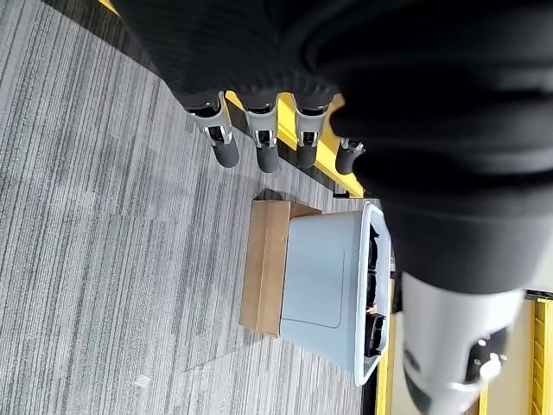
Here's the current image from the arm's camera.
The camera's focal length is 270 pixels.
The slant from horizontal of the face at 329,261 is 86°.
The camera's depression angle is 37°.
